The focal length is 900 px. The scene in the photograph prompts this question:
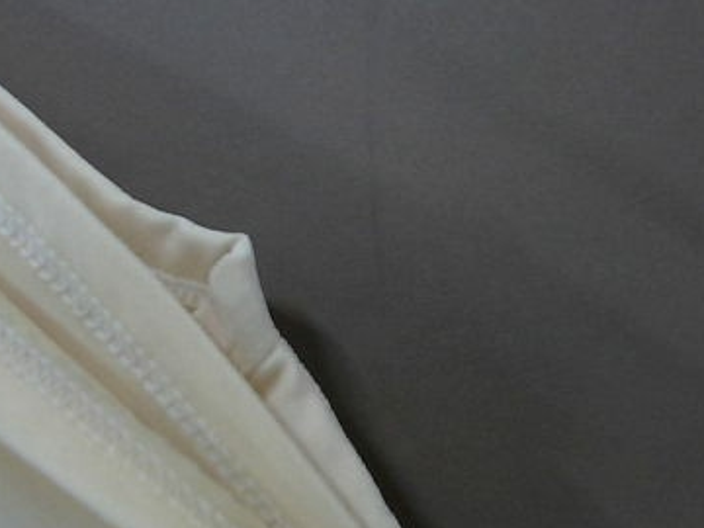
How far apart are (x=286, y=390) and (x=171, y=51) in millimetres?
82

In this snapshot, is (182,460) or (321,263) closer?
(182,460)

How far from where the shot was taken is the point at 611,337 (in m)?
0.179

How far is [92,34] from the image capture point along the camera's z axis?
0.208 metres

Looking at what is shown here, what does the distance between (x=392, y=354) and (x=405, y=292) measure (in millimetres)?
13

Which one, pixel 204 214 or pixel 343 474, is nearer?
pixel 343 474

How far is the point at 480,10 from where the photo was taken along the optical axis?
0.620 ft

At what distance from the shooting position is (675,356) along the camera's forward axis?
17.6cm

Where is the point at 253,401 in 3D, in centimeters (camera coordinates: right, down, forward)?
(-1.9, 2.6, 17.0)

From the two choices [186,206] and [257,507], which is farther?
[186,206]

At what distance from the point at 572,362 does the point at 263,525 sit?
0.224ft

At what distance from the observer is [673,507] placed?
0.575 ft

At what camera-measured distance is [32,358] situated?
173mm

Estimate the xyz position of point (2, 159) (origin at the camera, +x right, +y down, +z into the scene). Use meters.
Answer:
(-0.072, -0.022, 0.188)

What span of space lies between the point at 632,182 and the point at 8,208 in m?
0.125

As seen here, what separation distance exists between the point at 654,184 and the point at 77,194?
11.9 cm

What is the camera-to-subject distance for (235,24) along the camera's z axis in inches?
7.89

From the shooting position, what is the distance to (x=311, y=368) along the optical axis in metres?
0.193

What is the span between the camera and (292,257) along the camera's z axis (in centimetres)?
19.5

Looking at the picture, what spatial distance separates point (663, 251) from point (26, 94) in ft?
0.477

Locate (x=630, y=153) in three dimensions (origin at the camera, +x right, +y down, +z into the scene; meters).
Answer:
(0.056, -0.022, 0.181)
